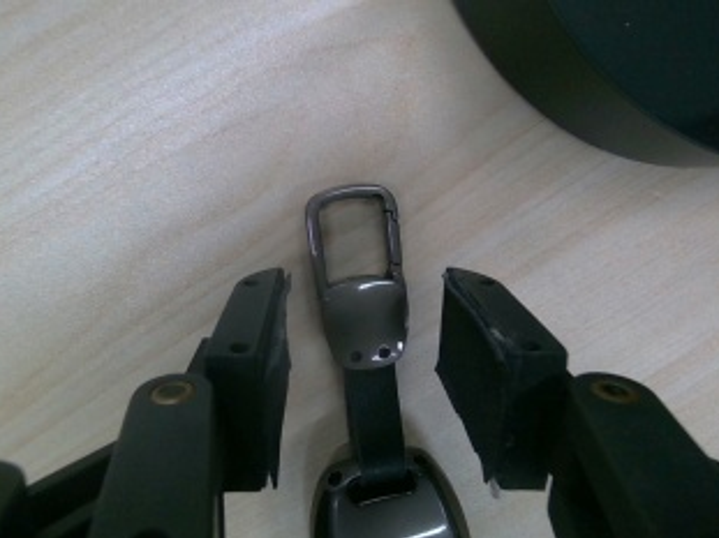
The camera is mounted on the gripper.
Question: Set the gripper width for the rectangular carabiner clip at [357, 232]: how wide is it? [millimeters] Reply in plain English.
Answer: For the rectangular carabiner clip at [357, 232], the width is 21 mm.

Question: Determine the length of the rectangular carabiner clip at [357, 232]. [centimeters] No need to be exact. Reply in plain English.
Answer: The longest side of the rectangular carabiner clip at [357, 232] is approximately 4 cm.

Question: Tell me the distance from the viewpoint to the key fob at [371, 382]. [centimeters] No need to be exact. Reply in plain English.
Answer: Seen from the camera, the key fob at [371, 382] lies at a depth of 12 cm.

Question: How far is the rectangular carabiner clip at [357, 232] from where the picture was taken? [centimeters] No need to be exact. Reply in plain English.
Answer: The distance between the lens and the rectangular carabiner clip at [357, 232] is 12 cm.

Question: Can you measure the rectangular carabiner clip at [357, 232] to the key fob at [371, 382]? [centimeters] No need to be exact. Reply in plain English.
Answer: The key fob at [371, 382] lies at a distance from the rectangular carabiner clip at [357, 232] of about 4 cm.

